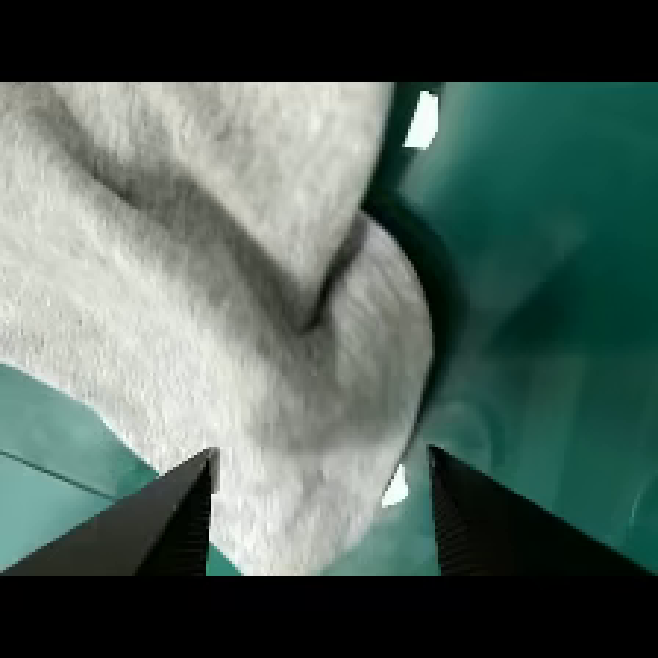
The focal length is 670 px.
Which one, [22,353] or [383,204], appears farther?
[22,353]

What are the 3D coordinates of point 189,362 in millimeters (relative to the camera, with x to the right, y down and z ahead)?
(-31, -1, 220)

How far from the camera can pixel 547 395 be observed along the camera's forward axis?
0.645 feet

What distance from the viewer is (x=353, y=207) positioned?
17.3 cm

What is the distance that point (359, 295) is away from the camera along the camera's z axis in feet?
0.611

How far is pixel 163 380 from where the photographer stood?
0.237 m

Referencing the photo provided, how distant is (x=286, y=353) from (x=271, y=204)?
1.73 inches

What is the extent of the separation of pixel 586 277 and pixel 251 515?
0.449 feet

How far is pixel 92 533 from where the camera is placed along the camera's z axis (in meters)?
0.119

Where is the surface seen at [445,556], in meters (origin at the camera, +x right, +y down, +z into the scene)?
(0.036, 0.043, 0.152)

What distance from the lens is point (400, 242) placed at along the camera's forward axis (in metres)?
0.188

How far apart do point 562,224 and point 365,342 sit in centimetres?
5.9

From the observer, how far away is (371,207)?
0.186m

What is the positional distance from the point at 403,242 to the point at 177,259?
66mm

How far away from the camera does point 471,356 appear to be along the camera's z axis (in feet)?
0.658

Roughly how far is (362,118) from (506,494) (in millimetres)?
91

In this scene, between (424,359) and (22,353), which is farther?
(22,353)

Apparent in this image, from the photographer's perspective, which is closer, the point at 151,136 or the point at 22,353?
the point at 151,136

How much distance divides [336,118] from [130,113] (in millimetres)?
62

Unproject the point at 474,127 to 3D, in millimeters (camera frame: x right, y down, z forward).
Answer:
(45, -57, 161)

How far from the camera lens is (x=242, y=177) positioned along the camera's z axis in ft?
0.602
